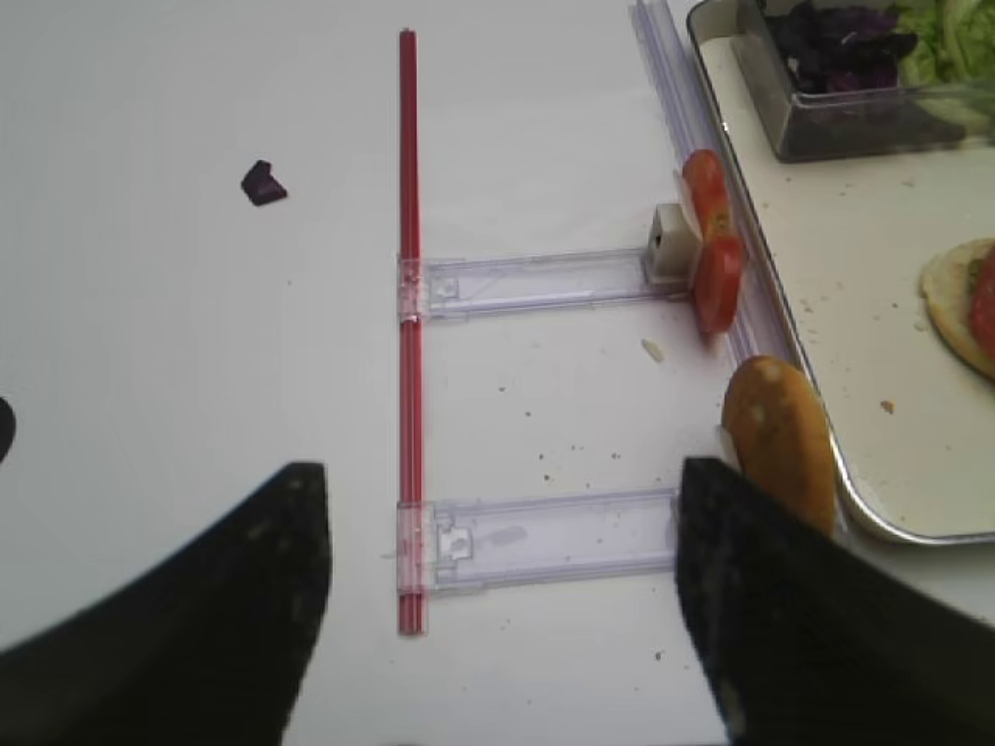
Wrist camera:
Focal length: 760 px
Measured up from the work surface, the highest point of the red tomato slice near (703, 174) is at 6 cm.
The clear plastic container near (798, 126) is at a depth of 43 cm.
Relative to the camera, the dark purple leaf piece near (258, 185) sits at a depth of 46 cm.
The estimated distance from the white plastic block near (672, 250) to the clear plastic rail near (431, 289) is 13 cm.
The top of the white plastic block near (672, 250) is 5 cm above the work surface.
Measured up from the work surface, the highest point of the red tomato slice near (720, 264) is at 6 cm.
